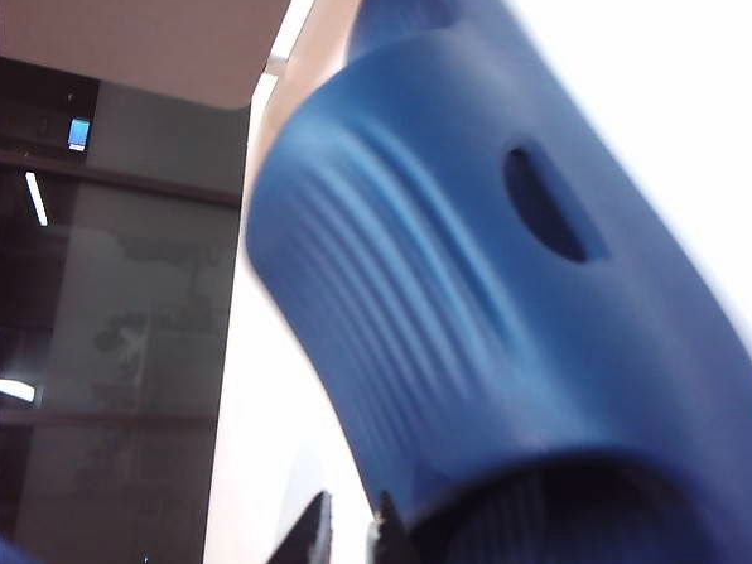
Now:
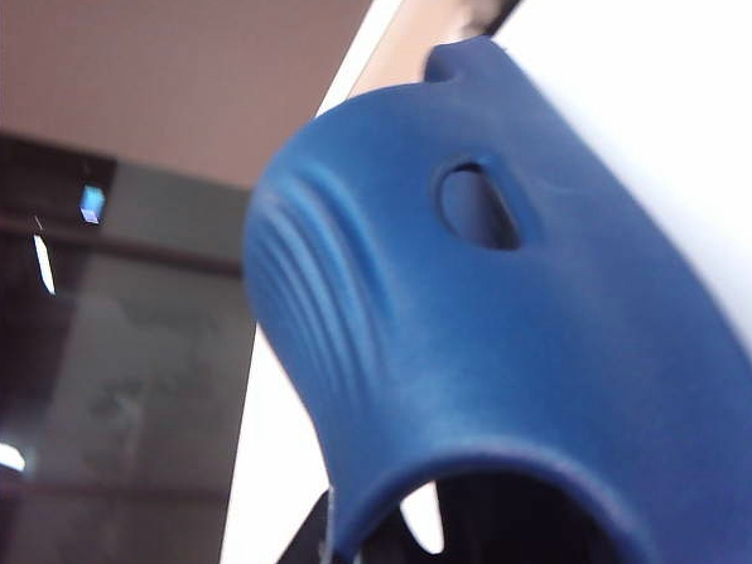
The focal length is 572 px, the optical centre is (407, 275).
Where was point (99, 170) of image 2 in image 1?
[80, 96]
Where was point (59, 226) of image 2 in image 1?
[48, 158]
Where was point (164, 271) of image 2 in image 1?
[158, 205]
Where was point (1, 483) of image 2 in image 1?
[13, 414]
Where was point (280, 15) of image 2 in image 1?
out of view
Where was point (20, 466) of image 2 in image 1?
[30, 398]
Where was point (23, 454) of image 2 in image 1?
[31, 387]
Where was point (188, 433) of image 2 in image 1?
[192, 363]
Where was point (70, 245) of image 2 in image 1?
[59, 176]
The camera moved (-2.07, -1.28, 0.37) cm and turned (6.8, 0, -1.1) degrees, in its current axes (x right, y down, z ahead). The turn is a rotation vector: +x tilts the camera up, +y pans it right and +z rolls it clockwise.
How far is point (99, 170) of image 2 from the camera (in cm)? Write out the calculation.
Same point in image 1: (80, 96)
Lens distortion: small
Corrected for the turn = (80, 96) rotated by (-6.8, 0, 1.1) degrees = (92, 162)
Parallax in y = 162 - 170 = -8 px, too small to triangulate
Depth: about 274.1 cm
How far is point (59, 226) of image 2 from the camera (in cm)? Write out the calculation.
Same point in image 1: (48, 158)
Lens distortion: small
Corrected for the turn = (48, 158) rotated by (-6.8, 0, 1.1) degrees = (56, 221)
Parallax in y = 221 - 226 = -5 px, too small to triangulate
Depth: about 256.9 cm
